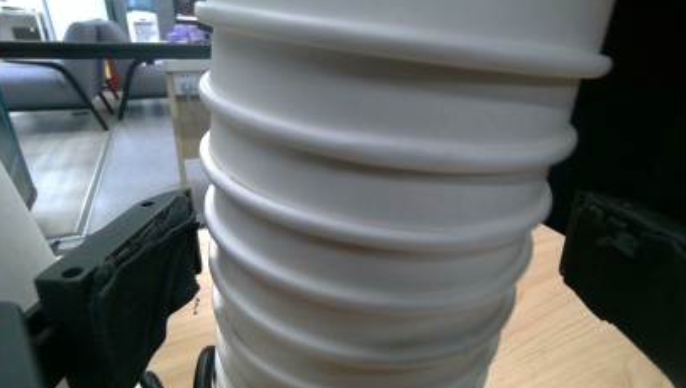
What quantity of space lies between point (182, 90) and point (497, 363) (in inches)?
55.61

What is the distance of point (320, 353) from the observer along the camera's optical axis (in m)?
0.061

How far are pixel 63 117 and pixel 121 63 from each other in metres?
0.645

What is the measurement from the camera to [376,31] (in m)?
0.042

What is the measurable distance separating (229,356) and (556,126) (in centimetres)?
7.5

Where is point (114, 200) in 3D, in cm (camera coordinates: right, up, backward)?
(-113.7, -3.4, -181.2)

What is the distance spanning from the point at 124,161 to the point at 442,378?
8.540 feet

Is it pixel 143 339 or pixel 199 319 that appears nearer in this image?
pixel 143 339

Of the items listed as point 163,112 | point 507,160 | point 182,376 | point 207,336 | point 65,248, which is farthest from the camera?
point 163,112

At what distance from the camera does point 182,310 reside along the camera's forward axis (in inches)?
12.91

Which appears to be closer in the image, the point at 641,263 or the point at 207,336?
the point at 641,263

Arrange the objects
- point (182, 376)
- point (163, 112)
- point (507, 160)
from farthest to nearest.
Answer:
point (163, 112) > point (182, 376) > point (507, 160)

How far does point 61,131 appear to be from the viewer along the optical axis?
8.925 ft

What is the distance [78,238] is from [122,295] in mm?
1799

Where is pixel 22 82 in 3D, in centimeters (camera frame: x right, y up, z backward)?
(-216.1, 75.5, -246.1)

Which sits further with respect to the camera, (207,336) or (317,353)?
(207,336)

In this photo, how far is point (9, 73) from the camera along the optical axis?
2473mm

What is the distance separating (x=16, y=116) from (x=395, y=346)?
404.5 centimetres

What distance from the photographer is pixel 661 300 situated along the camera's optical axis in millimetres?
70

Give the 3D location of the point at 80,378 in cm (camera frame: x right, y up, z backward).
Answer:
(-4.5, -3.2, -6.2)

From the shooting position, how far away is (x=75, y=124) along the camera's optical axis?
9.437 feet

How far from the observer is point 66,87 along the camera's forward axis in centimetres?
260.0

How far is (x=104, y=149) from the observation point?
2.423m
